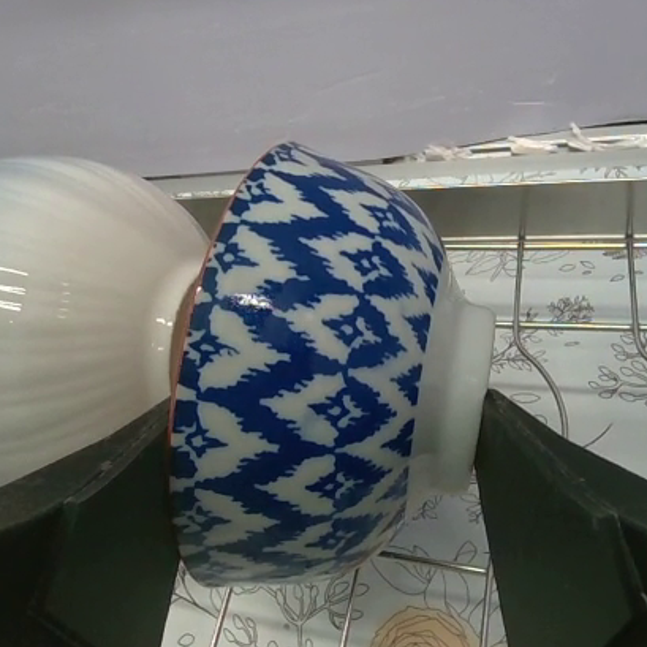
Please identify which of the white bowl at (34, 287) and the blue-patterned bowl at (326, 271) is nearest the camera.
The blue-patterned bowl
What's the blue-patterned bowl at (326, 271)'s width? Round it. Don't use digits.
Five centimetres
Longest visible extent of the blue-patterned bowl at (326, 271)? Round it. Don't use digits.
Nine centimetres
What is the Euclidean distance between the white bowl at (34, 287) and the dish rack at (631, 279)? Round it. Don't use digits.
Twenty-one centimetres
